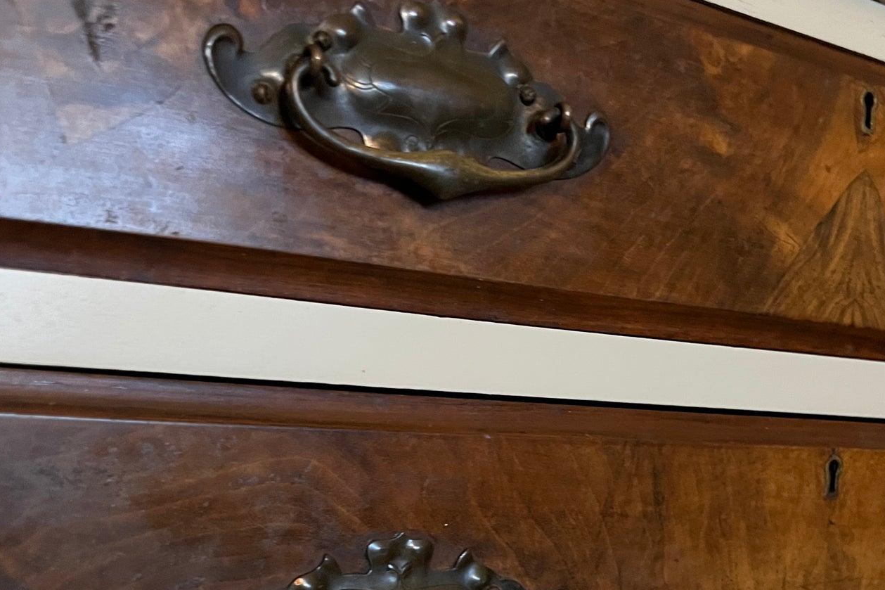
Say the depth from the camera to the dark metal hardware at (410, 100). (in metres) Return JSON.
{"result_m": 0.353}

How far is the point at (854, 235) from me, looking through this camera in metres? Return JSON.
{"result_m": 0.455}

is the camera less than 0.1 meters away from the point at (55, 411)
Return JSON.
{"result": false}

